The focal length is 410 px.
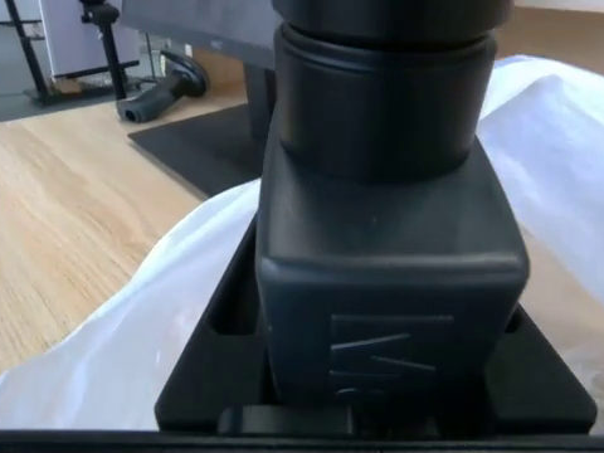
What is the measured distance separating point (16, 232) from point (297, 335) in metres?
0.39

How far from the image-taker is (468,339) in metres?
0.06

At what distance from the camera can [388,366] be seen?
2.62 inches

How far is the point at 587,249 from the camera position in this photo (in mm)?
149

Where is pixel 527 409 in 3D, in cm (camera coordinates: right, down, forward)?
(3.7, 3.0, 6.5)

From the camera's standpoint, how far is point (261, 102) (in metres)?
0.46

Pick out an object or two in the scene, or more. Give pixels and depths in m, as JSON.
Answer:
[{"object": "bag", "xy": [575, 137], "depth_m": 0.147}, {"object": "bottle", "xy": [380, 252], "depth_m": 0.055}]

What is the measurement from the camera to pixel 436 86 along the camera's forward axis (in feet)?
0.18

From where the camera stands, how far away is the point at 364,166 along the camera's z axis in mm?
61

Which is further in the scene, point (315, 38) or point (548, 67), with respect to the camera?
point (548, 67)

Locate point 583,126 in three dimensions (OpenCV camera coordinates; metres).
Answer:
(0.104, -0.037, 0.145)

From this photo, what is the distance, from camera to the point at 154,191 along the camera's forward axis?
42.0cm

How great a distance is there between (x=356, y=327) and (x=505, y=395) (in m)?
0.03

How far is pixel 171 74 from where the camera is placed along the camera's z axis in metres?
0.62

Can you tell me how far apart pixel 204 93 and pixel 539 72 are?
22.35 inches

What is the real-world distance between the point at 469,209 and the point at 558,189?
0.12 metres

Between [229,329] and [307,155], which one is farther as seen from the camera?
[229,329]

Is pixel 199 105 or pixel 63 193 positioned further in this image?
pixel 199 105
